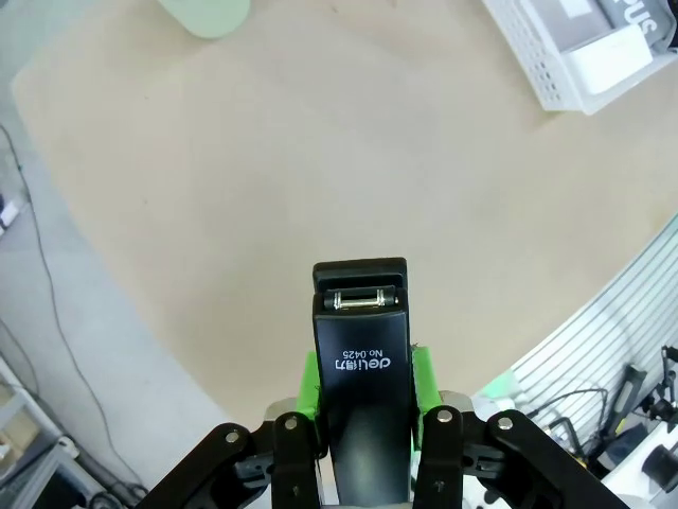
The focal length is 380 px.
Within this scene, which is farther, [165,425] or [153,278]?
[165,425]

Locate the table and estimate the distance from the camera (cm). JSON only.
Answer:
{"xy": [264, 159], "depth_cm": 33.3}

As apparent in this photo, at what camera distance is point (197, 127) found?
1.046 ft

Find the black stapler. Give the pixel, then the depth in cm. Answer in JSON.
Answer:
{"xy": [360, 319], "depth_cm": 10.8}

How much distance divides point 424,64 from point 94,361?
1.165 meters

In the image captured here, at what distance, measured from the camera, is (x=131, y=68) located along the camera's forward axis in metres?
0.296

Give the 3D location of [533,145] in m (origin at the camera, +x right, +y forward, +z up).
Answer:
(0.205, 0.360, 0.122)

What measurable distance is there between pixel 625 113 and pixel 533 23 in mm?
213

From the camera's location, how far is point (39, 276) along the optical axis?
901 mm

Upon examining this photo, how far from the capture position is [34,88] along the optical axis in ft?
0.920

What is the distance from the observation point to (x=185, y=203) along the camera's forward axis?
332 millimetres

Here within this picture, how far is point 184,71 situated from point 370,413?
1.086 ft

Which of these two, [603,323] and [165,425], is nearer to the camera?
[603,323]

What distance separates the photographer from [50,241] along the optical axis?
34.87 inches

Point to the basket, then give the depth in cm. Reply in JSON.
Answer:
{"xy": [536, 57], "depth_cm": 30.4}

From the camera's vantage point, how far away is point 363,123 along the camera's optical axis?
337 mm

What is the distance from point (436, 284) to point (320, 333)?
11.41 inches

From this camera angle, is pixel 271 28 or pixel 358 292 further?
pixel 271 28

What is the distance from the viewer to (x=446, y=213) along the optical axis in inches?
14.37

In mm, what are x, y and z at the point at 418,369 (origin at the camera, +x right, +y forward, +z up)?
(27, 126, -37)
